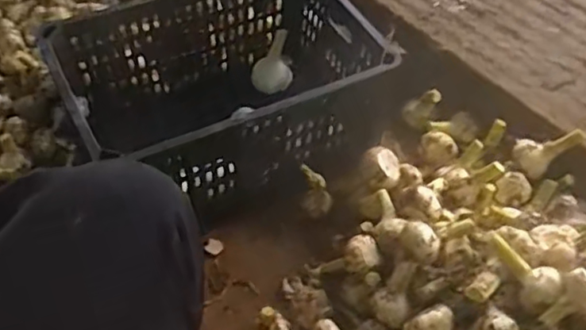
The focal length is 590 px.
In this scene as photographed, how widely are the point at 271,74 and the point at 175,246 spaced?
73.3 centimetres

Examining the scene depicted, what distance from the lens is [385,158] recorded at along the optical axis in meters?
0.919

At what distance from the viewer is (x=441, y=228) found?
0.807m

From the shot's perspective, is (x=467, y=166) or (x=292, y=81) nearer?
(x=467, y=166)

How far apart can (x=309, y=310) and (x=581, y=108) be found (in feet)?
1.923

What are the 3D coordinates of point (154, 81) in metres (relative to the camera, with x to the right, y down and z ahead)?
(-0.253, -0.153, 1.076)

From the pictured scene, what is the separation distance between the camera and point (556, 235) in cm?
77.0

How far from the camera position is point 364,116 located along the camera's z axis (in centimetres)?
113.0

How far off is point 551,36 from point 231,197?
2.380 ft

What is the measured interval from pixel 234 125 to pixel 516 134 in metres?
0.496

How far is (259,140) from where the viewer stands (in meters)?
0.857

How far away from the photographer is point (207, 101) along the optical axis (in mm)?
1141

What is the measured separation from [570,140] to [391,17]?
16.18 inches

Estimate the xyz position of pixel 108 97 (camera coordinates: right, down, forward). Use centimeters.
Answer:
(-33.0, -12.0, 105.2)

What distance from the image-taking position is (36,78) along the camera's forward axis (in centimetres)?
104.7

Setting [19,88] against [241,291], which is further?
[19,88]

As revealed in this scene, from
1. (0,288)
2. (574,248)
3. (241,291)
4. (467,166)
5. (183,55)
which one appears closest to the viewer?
(0,288)

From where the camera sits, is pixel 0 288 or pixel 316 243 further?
pixel 316 243

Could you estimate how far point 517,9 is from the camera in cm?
123.0

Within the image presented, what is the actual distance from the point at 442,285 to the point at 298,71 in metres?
0.543

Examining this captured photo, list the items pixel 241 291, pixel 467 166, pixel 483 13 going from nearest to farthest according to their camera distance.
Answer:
1. pixel 241 291
2. pixel 467 166
3. pixel 483 13

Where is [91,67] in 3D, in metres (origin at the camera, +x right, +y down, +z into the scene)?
(-0.339, -0.164, 0.990)

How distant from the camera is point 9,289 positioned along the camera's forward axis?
0.403 meters
